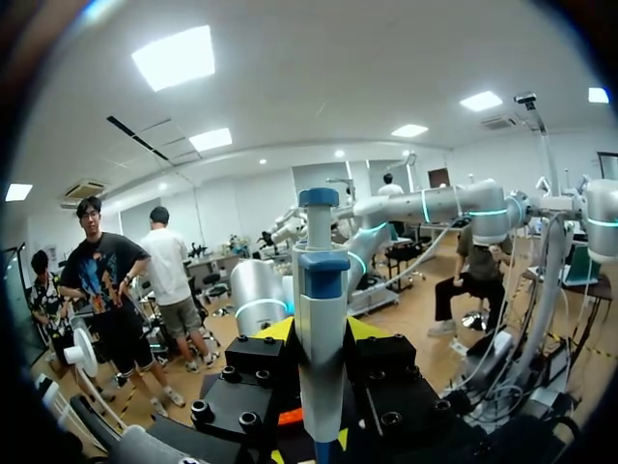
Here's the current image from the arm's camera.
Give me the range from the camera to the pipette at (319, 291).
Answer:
0.3 ft
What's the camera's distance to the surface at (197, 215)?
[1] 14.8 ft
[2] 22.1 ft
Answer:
[1] 14.8 ft
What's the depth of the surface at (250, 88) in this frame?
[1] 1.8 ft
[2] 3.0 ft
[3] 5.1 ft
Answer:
[3] 5.1 ft
